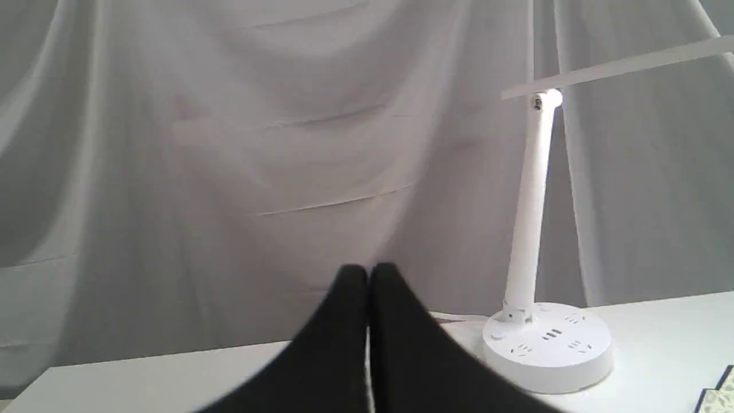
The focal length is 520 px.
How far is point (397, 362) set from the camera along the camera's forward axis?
0.249ft

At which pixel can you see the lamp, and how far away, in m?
[533,240], 0.596 m

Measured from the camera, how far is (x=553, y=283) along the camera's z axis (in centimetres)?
133.3

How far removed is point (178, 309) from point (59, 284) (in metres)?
0.403

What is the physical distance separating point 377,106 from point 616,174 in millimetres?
666

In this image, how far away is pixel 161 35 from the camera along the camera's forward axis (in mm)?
1558

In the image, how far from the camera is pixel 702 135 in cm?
138.1

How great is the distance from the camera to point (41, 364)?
5.724 feet

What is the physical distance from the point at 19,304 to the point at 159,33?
102.1 centimetres

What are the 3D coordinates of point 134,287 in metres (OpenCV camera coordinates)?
(-0.729, 0.356, 1.674)

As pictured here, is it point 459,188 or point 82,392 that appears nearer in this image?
point 82,392

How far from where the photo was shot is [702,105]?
1375 mm

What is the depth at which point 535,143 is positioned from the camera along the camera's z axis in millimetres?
551

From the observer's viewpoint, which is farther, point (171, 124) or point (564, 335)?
point (171, 124)

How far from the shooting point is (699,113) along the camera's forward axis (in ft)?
4.517

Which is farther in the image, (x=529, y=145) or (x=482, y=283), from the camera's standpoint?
(x=482, y=283)

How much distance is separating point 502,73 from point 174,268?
3.828ft

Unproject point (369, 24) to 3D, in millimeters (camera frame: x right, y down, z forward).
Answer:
(23, -437, 1492)
